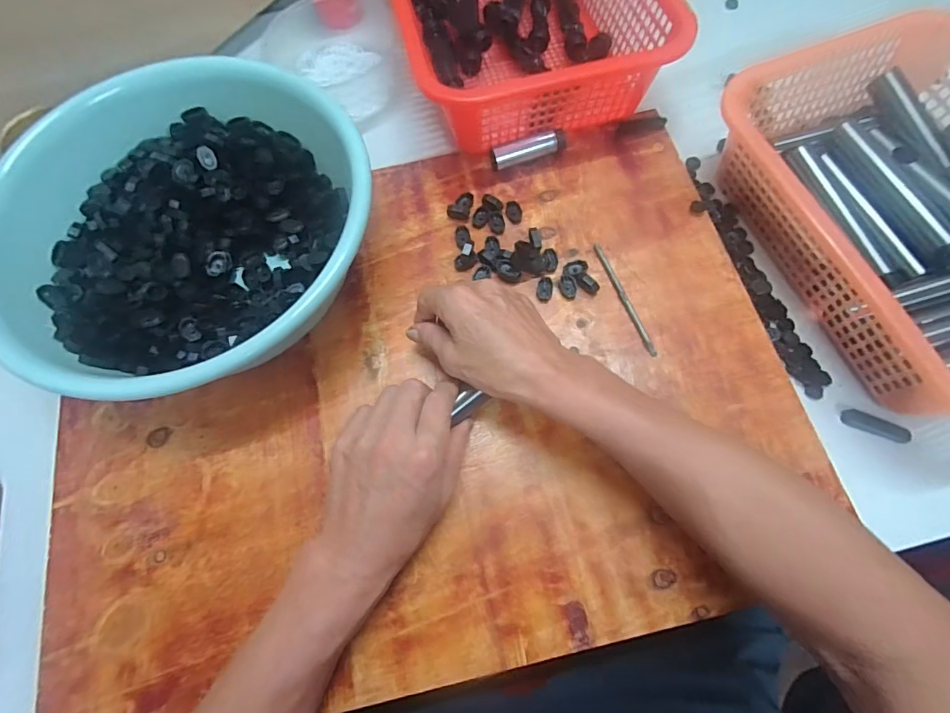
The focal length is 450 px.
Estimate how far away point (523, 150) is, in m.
0.445
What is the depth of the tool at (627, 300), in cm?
40.4
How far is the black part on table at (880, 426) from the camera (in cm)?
36.6
